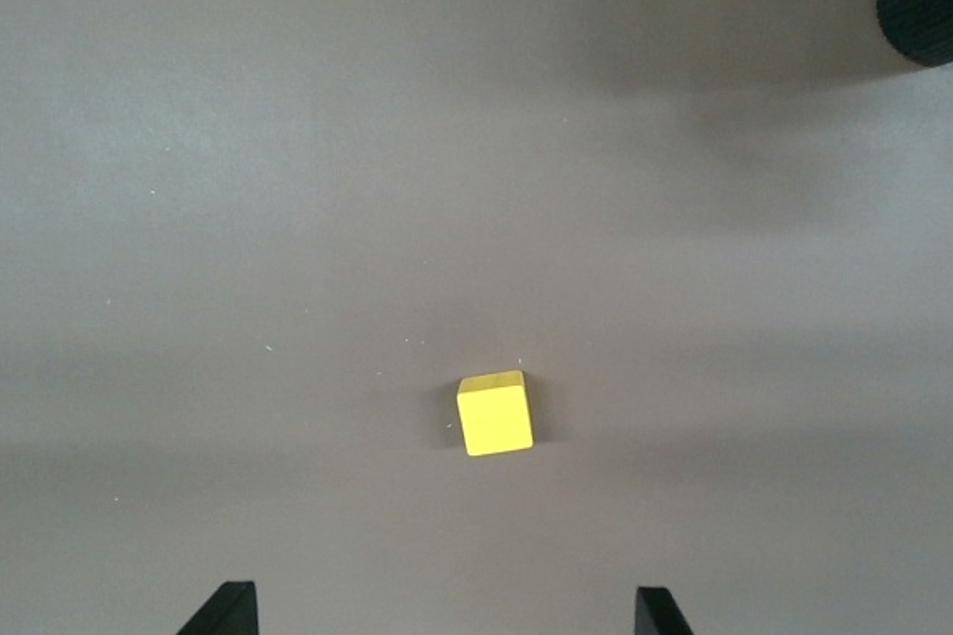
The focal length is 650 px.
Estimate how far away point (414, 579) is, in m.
0.563
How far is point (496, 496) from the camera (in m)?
0.543
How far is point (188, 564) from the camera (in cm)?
56.3
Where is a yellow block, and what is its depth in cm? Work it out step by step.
Position in the image: (493, 399)
Endpoints: (461, 418), (527, 408)
Size in the image = sqrt((527 - 461)^2 + (418 - 408)^2) = 67 px
Real size: about 4.8 cm
Distance = focal length * real size / size in the image = 650 * 4.8 / 67 = 46.6 cm
